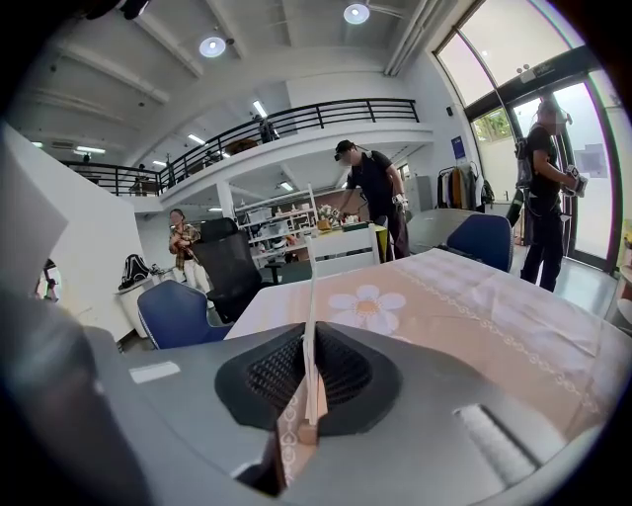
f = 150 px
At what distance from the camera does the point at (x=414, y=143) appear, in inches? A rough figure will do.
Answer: approx. 115 inches
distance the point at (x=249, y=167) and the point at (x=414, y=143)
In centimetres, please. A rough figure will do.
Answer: approx. 412 centimetres
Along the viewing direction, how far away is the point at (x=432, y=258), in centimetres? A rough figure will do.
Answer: approx. 44 centimetres
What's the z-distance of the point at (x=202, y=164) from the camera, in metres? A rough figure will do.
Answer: approx. 3.33 metres
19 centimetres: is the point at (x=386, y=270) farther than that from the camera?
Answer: yes
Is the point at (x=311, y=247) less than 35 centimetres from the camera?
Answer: no
